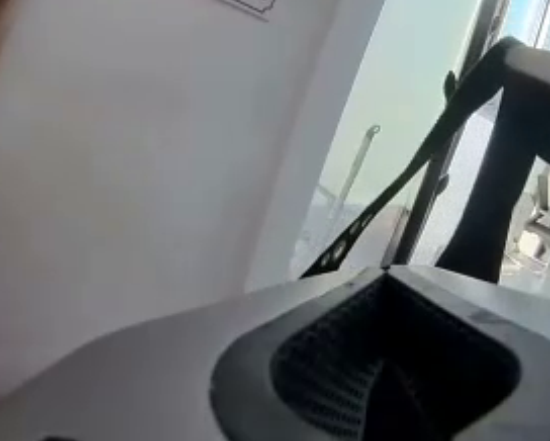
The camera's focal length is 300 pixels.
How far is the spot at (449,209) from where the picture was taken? Approx. 177.6 centimeters.
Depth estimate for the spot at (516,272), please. Approx. 253.0 centimeters.
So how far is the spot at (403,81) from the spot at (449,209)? Approx. 108.7 centimeters.
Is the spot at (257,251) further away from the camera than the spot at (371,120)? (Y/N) N.
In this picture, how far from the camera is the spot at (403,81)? Approx. 104.2 centimeters.
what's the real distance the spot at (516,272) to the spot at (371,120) Approx. 267.1 centimeters.
